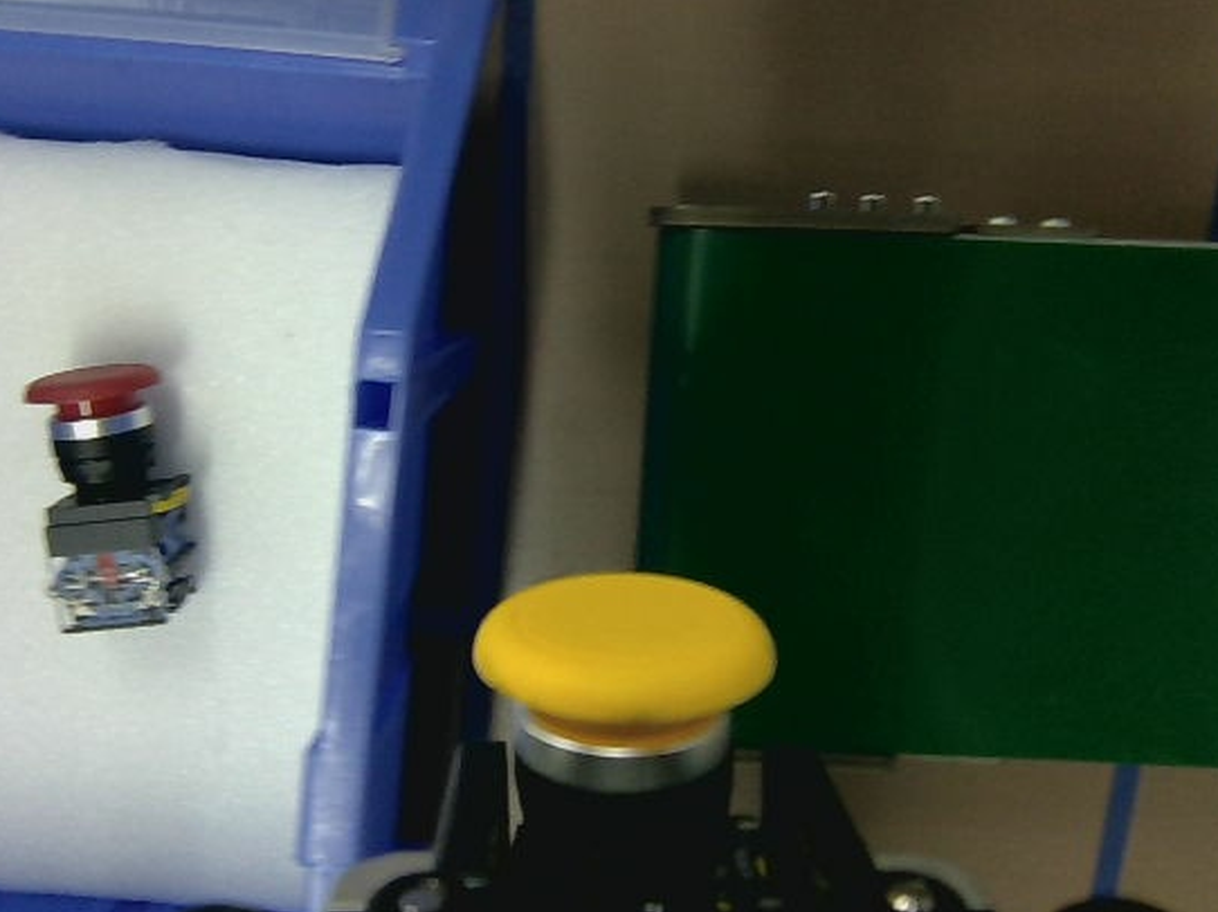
1. Excluding the object nearer the right edge of the view, which one remains, the yellow button seen at <616, 657> or the red button seen at <86, 391>?
The red button
2. With image x growing to the right, if the target is the yellow button seen at <616, 657> and the gripper is at the red button seen at <86, 391>, is the error (target x minus gripper x) positive or negative?
Positive
3. Pulling the white foam seen at <122, 764> to centre it in the picture: is the trailing edge its right or left side?
Left
4. In a selfie-style mirrored version of this photo, is the white foam seen at <122, 764> on the left side?
No
